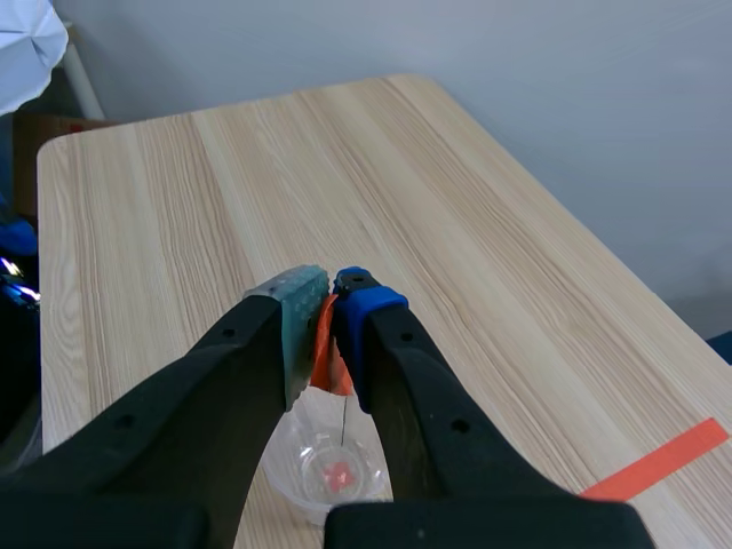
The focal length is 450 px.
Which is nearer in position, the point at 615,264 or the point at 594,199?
the point at 615,264

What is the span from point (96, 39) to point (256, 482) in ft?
2.848

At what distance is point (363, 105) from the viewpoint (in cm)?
70.3

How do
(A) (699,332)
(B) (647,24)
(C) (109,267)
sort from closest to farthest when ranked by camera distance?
1. (C) (109,267)
2. (B) (647,24)
3. (A) (699,332)

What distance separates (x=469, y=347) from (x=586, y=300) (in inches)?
5.91

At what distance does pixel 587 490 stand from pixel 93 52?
3.412 ft

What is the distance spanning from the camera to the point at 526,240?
53.4cm

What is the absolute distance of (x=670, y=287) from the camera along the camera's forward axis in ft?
3.552

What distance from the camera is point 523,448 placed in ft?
1.238

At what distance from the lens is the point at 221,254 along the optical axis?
0.492 m

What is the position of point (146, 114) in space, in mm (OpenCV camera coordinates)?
(-476, -330, 931)

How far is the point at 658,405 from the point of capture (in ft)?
1.343

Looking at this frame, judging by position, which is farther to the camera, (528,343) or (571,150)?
(571,150)

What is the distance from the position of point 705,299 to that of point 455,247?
93.3cm

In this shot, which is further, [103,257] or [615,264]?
[615,264]

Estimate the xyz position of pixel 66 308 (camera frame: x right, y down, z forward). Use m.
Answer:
(-0.304, 0.036, 0.439)

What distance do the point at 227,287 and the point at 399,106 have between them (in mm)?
415

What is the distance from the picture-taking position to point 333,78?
80.6cm

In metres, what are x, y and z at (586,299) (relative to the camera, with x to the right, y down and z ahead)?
(0.231, 0.029, 0.483)

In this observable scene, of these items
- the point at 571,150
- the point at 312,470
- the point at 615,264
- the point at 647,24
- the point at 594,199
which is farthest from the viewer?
the point at 594,199

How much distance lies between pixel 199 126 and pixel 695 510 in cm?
71.2

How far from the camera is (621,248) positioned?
1.011 metres

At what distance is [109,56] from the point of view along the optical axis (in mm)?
841
